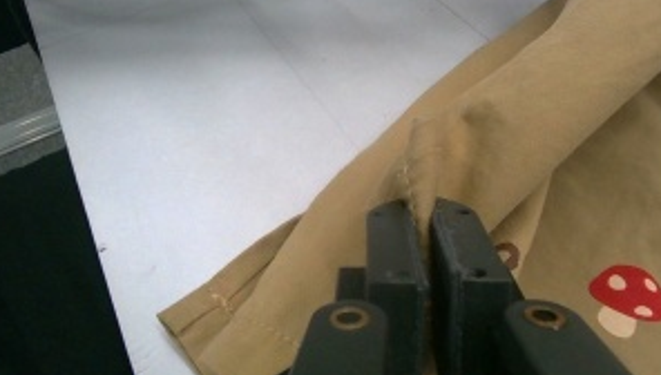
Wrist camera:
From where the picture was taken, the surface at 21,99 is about 125.1cm away.
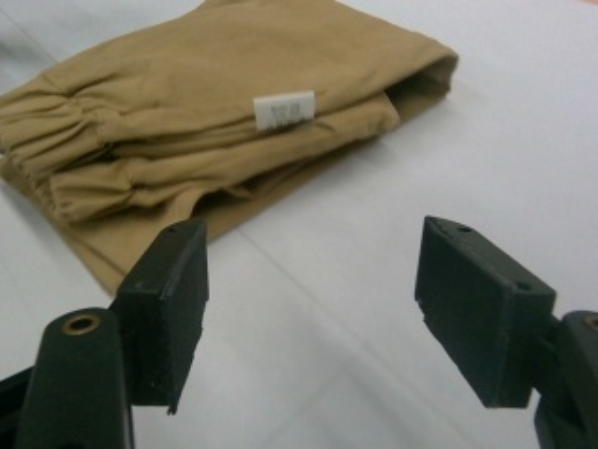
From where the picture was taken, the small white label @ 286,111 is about 18.7cm away.
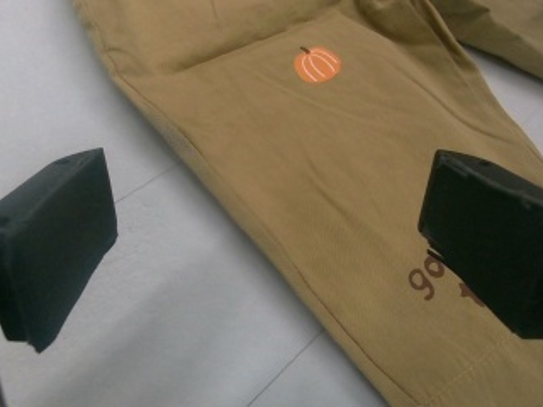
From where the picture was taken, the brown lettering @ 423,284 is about 15.7cm away.
